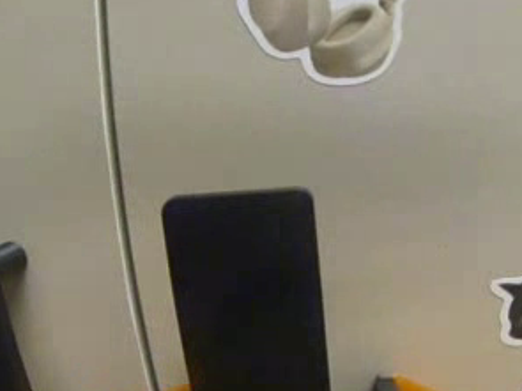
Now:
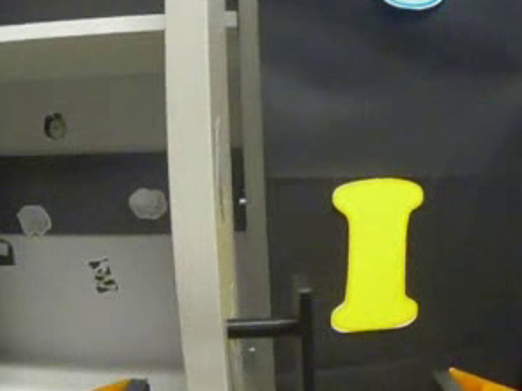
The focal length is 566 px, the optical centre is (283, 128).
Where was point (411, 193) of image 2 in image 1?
out of view
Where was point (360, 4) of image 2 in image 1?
out of view
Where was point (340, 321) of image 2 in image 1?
hidden
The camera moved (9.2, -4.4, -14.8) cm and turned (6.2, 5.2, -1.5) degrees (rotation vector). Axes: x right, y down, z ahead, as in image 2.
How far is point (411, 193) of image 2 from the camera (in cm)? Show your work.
Match in image 1: out of view, so can't triangulate
Depth by eye ≈ 86.2 cm
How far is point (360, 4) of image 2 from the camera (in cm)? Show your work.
Match in image 1: out of view, so can't triangulate
Depth by eye ≈ 87.1 cm
